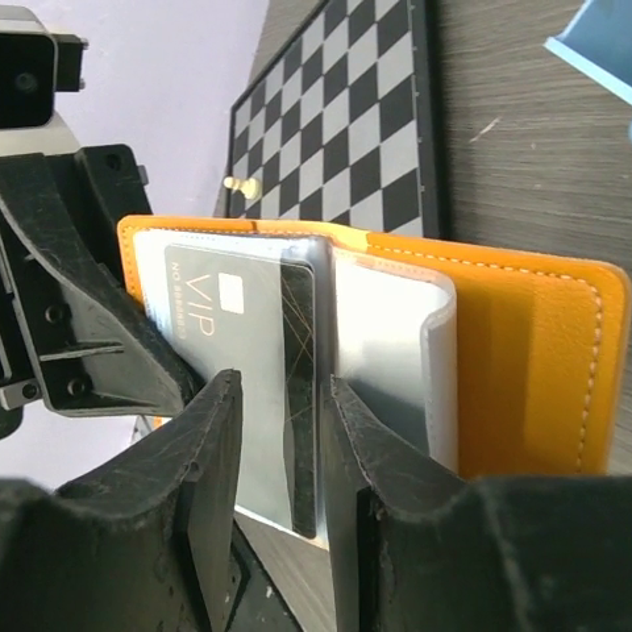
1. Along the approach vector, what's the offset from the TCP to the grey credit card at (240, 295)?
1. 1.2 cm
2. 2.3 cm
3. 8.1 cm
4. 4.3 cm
2
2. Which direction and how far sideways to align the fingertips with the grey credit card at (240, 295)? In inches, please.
Left by 0.4 in.
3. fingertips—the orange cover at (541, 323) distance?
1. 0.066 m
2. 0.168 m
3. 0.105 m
1
